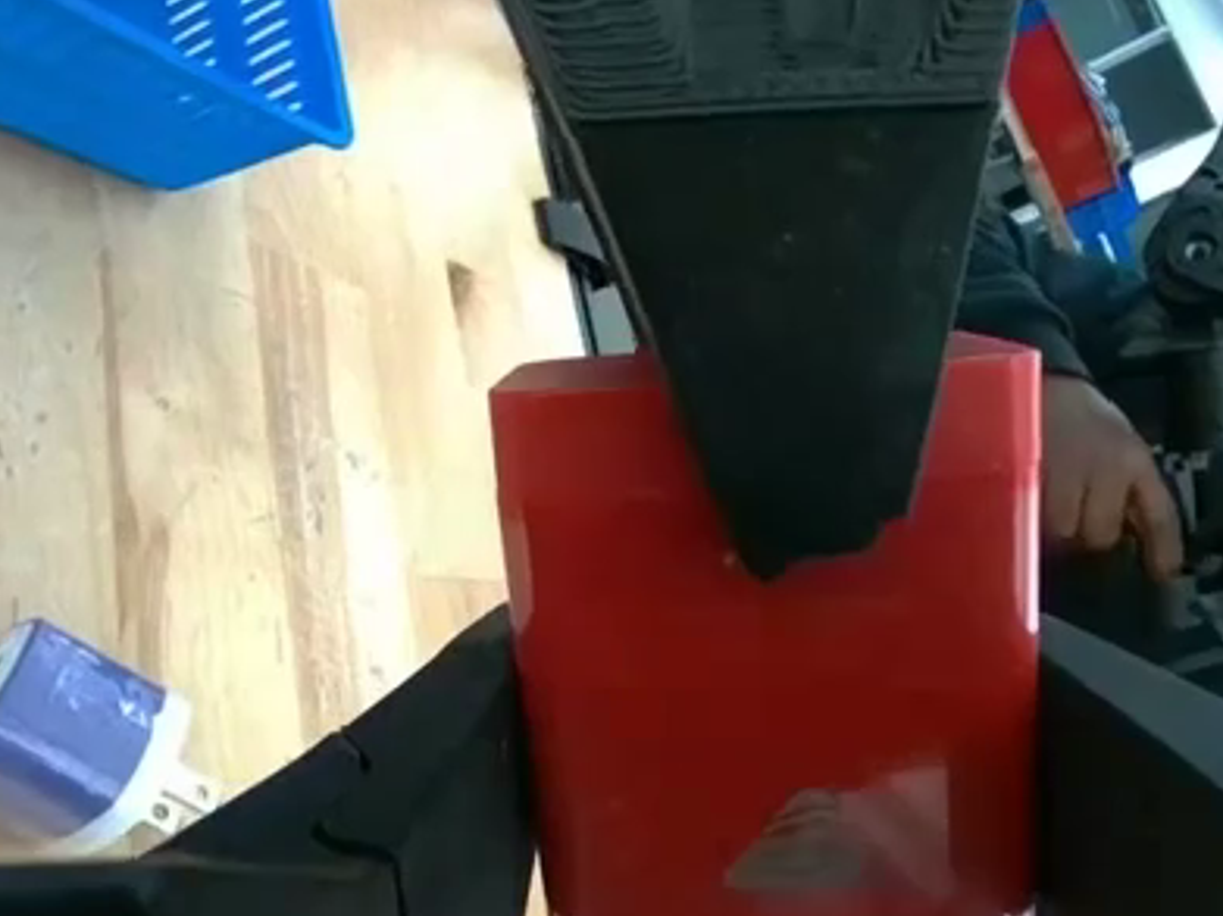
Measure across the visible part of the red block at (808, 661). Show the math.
True size ≈ 4.4 cm
Edge pixels: (522, 679), (1034, 647)
Size in pixels = sqrt((1034 - 522)^2 + (679 - 647)^2) = 513 px
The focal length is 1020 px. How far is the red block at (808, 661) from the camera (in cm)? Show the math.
Depth = focal length * true size / size in pixels = 1020 * 4.4 / 513 = 8.7 cm
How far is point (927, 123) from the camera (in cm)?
6.9
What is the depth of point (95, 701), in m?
0.184
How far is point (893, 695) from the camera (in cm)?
8.8
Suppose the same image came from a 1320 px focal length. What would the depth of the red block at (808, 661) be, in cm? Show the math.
Depth = focal length * true size / size in pixels = 1320 * 4.4 / 513 = 11.3 cm
